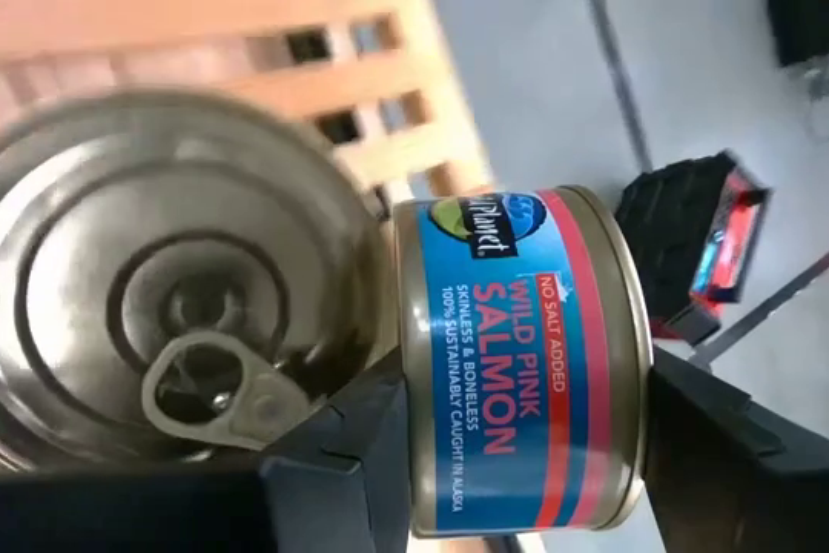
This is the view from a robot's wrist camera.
> If the image centre were the origin and the x-axis pointed right, would the pull-tab lid's x value be positive or negative?
negative
> Sorting the pull-tab lid and the rims by pixel x in ascending order, which comes first, the rims or the pull-tab lid?
the pull-tab lid
> A horizontal line sweeps up the photo from the bottom edge. Which of the pull-tab lid or the rims does it touch first?
the rims
